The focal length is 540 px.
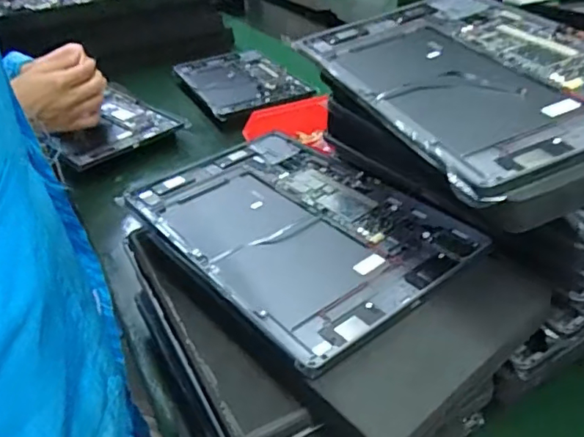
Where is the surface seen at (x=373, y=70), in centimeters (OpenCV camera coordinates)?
(5.8, -10.7, 39.2)

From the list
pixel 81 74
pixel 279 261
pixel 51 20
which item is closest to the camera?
pixel 279 261

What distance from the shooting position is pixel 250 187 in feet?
1.509

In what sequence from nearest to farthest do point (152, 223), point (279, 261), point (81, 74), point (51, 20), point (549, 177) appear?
1. point (549, 177)
2. point (279, 261)
3. point (152, 223)
4. point (81, 74)
5. point (51, 20)

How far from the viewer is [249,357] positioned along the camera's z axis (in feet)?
1.137

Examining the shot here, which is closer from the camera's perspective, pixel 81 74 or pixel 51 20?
pixel 81 74

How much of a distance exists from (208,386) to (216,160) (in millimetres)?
228

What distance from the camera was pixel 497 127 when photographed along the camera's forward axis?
316 millimetres

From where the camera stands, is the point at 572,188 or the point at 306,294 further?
the point at 306,294

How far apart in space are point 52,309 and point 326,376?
14.9cm

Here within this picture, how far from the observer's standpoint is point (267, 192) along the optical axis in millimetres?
451

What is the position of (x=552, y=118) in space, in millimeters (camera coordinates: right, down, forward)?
(150, -58, 314)

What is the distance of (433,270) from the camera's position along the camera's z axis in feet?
1.163

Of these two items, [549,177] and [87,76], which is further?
[87,76]

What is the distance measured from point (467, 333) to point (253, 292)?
0.133 m

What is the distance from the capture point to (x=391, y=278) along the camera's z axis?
13.93 inches

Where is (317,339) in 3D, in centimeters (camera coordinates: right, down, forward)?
(1.5, 7.1, 31.6)

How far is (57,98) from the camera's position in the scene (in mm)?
671

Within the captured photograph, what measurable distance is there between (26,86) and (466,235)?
0.548 metres

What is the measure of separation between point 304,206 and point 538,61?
7.67 inches

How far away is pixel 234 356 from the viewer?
0.349m

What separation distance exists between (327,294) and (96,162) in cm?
46.1

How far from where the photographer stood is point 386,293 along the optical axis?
0.342 metres
